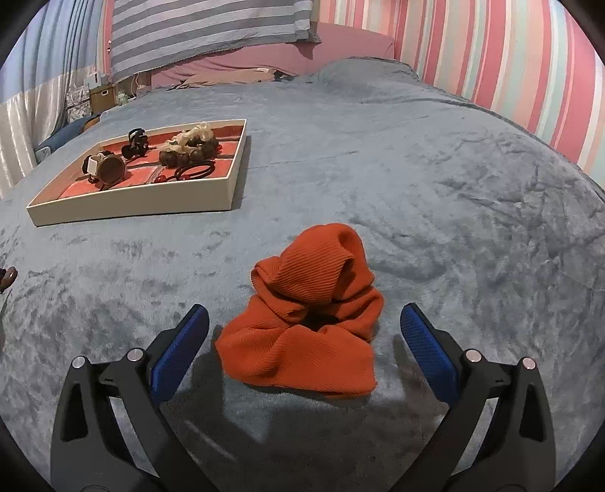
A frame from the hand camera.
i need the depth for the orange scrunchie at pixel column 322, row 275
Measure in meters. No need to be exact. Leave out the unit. 0.10
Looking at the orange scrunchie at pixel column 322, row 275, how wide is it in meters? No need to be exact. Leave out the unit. 0.07
